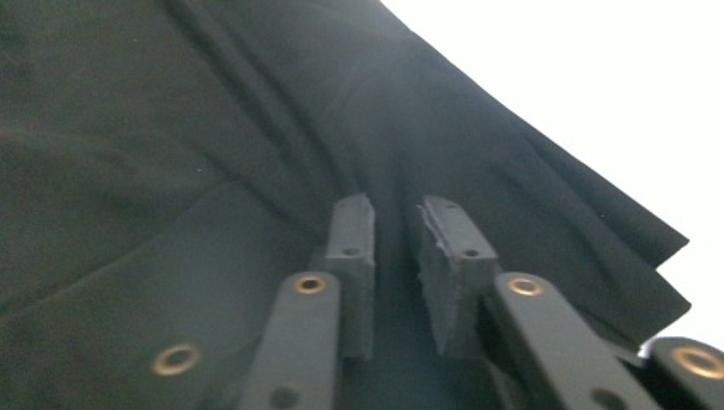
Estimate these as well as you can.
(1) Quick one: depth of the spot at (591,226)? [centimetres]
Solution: The spot at (591,226) sits about 12.8 centimetres away.
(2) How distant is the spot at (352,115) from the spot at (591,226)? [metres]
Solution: About 0.103 metres.
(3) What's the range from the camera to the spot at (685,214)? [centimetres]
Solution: It's roughly 13.2 centimetres from the lens.
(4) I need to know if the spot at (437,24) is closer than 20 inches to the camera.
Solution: yep
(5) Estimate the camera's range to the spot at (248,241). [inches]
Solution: Roughly 5.5 inches.
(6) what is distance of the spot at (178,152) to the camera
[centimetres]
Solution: 16.6 centimetres, roughly.
